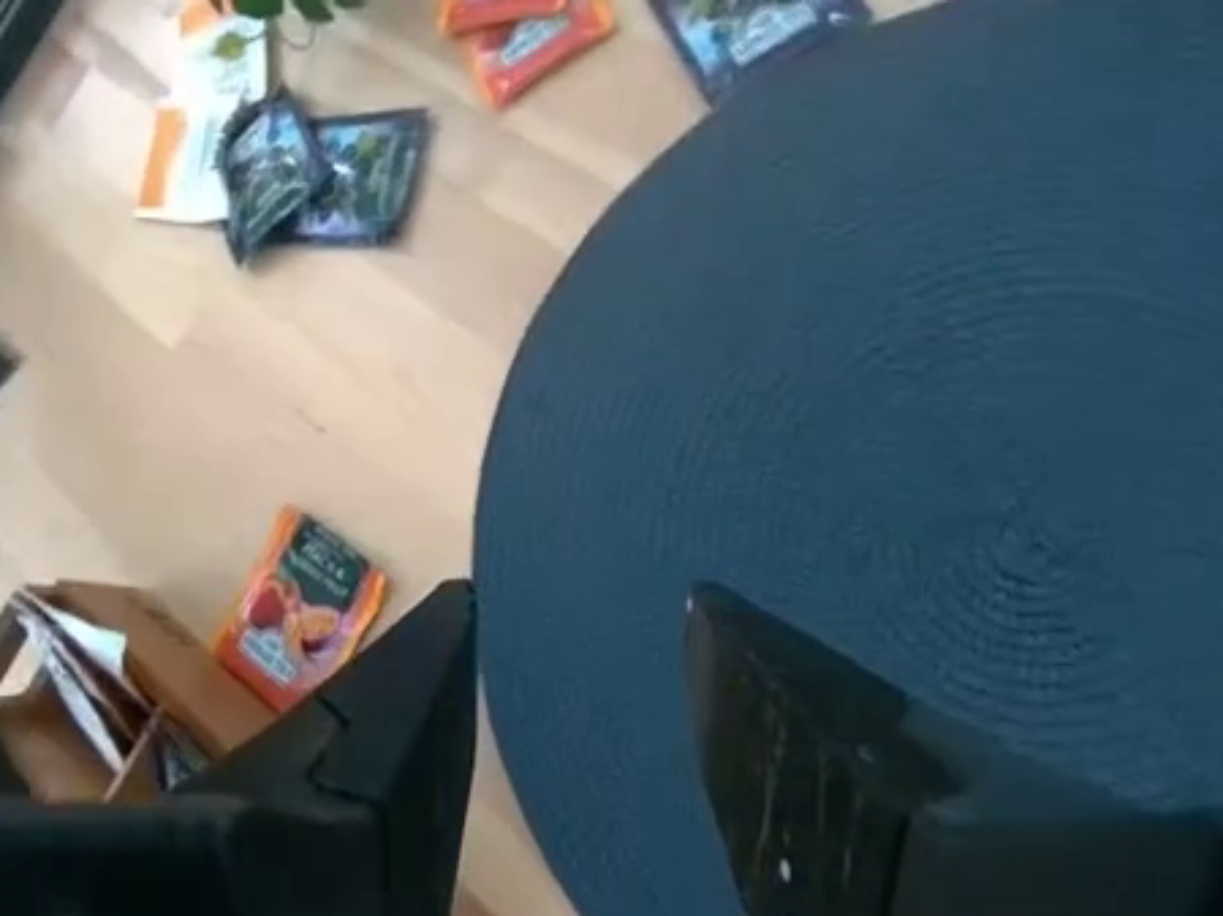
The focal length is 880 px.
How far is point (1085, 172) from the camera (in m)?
0.281
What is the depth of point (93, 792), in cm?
36.5
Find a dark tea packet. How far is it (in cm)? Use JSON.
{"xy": [373, 145], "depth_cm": 40.7}
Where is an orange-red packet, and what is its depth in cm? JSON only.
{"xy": [517, 53], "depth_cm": 38.1}
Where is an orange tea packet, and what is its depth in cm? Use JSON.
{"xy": [300, 621], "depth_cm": 37.2}
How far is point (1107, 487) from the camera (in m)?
0.262
